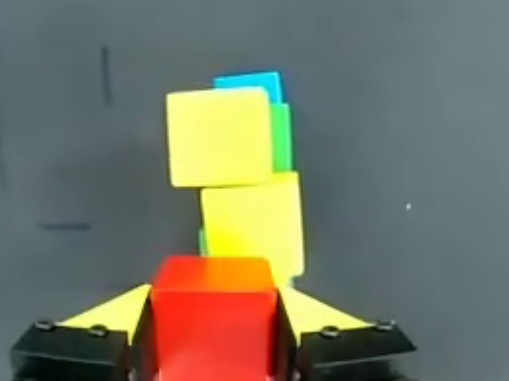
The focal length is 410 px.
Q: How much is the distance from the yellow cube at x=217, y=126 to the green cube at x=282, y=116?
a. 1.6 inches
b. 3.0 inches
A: a. 1.6 inches
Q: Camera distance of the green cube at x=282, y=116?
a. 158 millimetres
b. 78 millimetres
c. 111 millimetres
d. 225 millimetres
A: a. 158 millimetres
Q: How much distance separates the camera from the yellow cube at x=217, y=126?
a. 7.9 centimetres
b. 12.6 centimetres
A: b. 12.6 centimetres
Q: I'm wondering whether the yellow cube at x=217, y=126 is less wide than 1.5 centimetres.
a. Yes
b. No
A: b. No
